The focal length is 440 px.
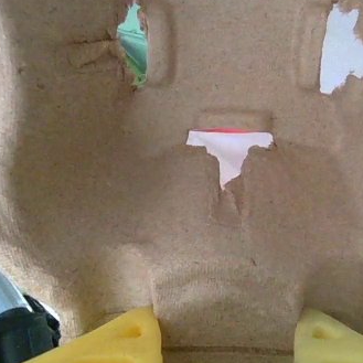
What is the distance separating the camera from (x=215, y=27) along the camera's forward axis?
0.340 feet

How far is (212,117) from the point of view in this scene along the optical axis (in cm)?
11.2

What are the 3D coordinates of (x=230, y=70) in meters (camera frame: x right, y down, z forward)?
(0.012, -0.028, 0.107)

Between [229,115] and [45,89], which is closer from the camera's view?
[45,89]

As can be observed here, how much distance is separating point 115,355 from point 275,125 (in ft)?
0.221

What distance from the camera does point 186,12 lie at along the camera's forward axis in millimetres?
102

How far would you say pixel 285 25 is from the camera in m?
0.102

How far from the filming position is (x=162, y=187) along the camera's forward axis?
0.102m

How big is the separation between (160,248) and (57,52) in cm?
4.2

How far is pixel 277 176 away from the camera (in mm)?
103

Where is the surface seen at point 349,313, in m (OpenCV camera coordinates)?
(0.035, 0.028, 0.087)

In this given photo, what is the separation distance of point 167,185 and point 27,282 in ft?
0.120

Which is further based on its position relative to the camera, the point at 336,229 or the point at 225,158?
the point at 225,158

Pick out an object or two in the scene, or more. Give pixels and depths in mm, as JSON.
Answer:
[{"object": "carrier", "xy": [234, 49], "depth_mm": 105}]

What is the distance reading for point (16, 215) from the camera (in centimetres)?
8.2

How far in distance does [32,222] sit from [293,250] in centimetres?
5.1

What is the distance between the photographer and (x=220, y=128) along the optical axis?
4.43 inches
